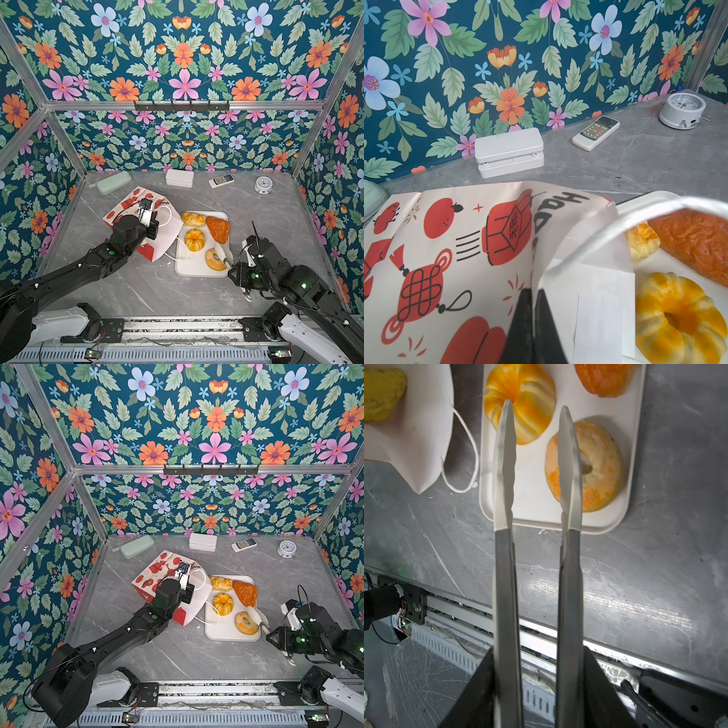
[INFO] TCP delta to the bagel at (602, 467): right: 2.7 inches, up: 2.2 inches, forward: 6.0 inches
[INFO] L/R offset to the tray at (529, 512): left: 0.3 inches
